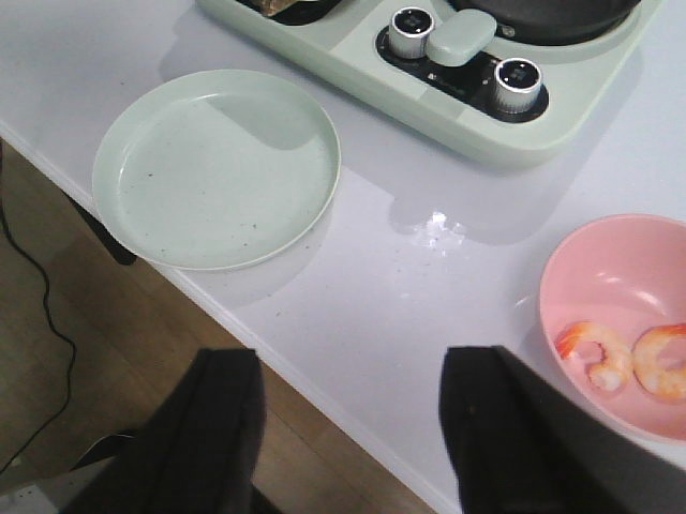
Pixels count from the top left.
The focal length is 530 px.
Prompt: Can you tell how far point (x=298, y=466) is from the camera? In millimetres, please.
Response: 1026 mm

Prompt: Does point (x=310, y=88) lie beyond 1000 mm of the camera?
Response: nope

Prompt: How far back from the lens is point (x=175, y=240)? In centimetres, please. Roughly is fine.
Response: 38 cm

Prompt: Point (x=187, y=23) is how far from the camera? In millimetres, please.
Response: 502 mm

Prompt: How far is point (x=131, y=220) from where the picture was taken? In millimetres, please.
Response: 393 mm

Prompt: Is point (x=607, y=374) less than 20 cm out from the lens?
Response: nope

